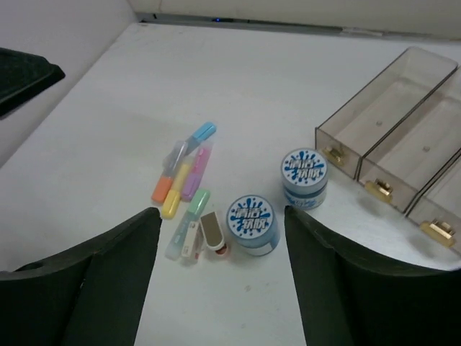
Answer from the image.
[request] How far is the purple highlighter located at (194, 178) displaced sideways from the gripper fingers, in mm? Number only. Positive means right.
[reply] -56
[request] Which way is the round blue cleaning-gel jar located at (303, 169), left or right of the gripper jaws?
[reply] right
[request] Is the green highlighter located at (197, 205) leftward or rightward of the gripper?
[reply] left
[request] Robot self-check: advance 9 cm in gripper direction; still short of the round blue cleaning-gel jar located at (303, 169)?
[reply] yes
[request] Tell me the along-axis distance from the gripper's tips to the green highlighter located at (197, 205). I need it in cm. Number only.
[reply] 17.4
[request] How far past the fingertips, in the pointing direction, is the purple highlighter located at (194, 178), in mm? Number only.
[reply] 225
